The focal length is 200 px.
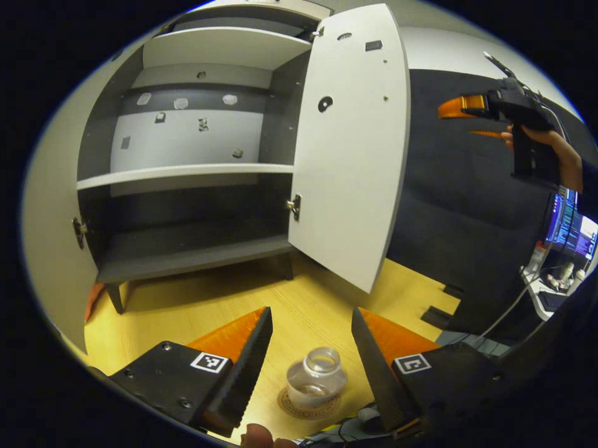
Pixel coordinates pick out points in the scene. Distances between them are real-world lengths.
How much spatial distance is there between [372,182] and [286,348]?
0.34 meters

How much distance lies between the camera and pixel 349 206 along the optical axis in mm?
287

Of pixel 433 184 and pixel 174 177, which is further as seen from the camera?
pixel 433 184

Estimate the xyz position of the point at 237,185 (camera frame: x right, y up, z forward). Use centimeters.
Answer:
(-18.4, 13.1, 56.4)

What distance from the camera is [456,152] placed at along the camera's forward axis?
73.0cm

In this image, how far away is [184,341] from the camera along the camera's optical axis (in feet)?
0.86

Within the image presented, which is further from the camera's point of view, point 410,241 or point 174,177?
point 410,241

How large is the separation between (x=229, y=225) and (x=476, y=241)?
1022mm

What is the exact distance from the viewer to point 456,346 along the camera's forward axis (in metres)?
0.06

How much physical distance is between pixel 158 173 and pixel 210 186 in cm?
27.6

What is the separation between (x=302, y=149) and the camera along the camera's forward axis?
1.206 ft

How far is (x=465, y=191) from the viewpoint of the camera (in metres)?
0.69

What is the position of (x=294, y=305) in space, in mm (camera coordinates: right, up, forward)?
(-13, -201, 399)

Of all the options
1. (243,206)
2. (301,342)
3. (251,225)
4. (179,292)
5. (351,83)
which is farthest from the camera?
(243,206)

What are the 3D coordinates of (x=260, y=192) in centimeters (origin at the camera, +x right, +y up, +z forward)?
(-11.5, 10.5, 57.2)

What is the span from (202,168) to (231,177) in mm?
264

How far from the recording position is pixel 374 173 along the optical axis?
0.24 meters

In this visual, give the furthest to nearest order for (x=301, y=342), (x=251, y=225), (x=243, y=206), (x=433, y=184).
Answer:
(x=433, y=184) → (x=243, y=206) → (x=251, y=225) → (x=301, y=342)

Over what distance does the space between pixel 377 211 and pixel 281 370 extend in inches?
12.44

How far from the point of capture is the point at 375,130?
23.0 cm

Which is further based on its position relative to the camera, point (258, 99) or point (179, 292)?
point (258, 99)

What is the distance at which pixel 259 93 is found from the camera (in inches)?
20.47

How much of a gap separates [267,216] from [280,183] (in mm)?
130
